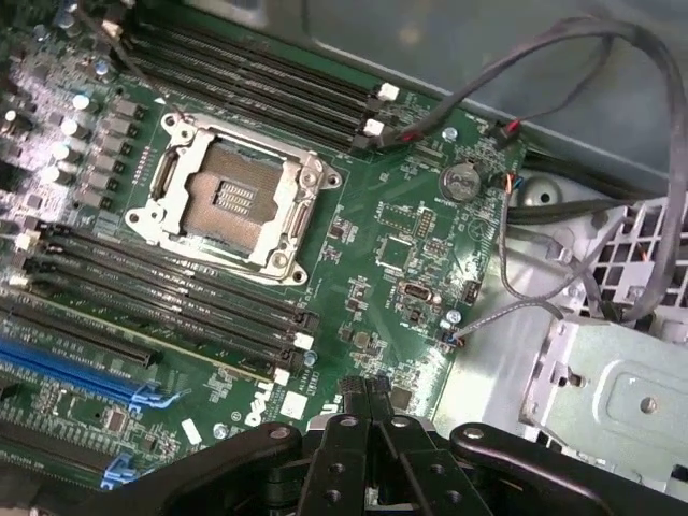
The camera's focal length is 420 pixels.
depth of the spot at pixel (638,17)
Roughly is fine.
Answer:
14 cm.
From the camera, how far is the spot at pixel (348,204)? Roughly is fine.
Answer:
23 cm.
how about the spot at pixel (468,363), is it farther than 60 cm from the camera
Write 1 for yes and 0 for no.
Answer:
0
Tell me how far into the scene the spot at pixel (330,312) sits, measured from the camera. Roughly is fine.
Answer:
23 cm.
